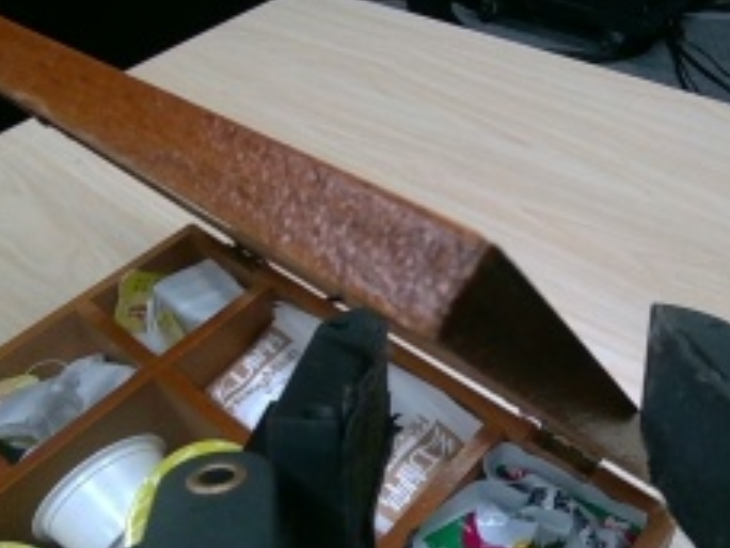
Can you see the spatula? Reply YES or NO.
NO

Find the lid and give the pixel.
<244, 181>

